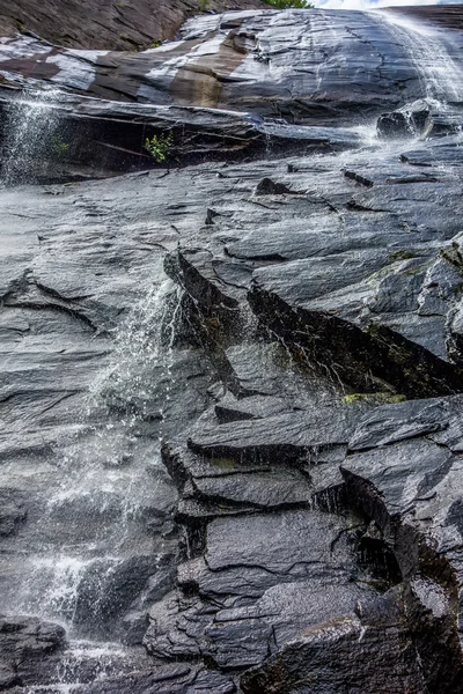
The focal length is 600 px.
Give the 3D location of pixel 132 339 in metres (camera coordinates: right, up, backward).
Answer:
(-1.72, 0.13, -10.40)

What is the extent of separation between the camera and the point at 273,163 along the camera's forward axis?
16234 mm

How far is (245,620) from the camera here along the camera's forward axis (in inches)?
211

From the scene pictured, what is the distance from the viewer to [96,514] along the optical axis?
296 inches

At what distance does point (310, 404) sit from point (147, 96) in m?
16.2

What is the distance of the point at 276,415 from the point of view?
7.48m

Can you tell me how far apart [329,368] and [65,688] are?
15.6 feet

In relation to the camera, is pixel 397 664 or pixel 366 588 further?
pixel 366 588

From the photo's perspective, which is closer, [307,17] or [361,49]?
[361,49]

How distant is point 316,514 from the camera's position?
20.9 ft

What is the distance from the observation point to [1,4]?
77.8ft

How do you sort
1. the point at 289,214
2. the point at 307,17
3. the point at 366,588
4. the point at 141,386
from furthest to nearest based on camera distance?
the point at 307,17, the point at 289,214, the point at 141,386, the point at 366,588

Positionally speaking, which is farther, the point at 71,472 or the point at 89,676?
the point at 71,472

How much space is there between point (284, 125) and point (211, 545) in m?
15.5

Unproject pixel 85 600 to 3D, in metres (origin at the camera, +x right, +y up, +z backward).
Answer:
(-1.60, -2.77, -6.54)

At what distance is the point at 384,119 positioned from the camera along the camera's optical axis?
59.6 ft

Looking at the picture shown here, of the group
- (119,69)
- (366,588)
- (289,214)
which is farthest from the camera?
(119,69)

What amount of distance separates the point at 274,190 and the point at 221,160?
5.20 metres

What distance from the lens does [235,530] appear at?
6.36 meters

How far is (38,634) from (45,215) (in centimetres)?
1107

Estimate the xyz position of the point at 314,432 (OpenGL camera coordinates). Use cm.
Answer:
(97, -100, -702)

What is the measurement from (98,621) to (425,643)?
3.53 meters

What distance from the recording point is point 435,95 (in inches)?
834
